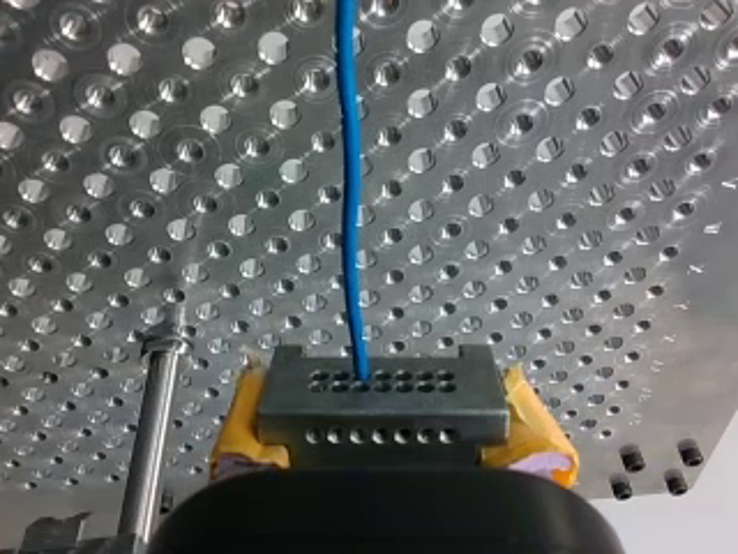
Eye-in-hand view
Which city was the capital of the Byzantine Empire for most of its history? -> Constantinople
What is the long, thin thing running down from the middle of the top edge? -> A blue cable or tube
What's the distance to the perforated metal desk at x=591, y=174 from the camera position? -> In camera coordinates, the perforated metal desk at x=591, y=174 has a depth of 22.9 cm.
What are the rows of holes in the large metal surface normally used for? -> Bolting equipment in place
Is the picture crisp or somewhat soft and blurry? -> Somewhat soft and blurry
